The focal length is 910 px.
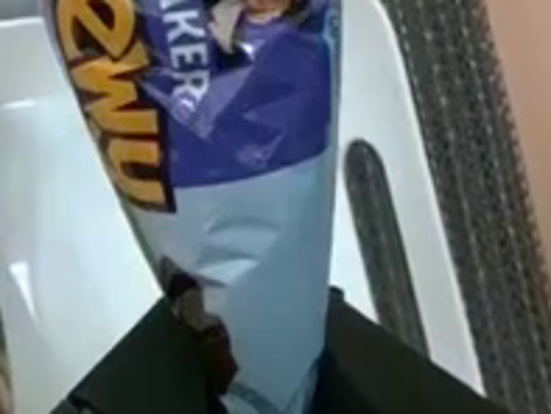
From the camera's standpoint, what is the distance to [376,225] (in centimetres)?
20.0

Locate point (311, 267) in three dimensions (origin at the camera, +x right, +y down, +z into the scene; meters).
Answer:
(0.003, 0.005, 0.083)

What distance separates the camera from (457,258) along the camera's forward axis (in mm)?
271

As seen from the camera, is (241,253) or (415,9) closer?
(241,253)

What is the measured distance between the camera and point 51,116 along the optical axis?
9.06 inches

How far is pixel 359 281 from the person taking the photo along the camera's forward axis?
20.9cm

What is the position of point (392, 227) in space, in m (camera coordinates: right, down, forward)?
(0.024, 0.004, 0.195)

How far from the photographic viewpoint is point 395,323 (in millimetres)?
200

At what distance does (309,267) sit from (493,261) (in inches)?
8.01

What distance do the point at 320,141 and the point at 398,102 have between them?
0.113 metres

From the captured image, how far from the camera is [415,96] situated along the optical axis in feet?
0.906

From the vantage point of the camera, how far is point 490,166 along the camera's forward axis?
28.2 centimetres

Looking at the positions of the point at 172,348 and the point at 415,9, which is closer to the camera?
the point at 172,348

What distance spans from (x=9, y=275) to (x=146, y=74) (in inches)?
6.27

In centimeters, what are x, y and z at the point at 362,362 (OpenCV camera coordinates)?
(0.8, 1.4, 8.5)

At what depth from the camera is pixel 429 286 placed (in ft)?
0.625

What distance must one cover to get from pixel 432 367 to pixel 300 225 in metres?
0.018

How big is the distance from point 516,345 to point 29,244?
0.477ft

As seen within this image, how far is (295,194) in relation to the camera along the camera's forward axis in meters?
0.079

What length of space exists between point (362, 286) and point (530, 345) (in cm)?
9.2
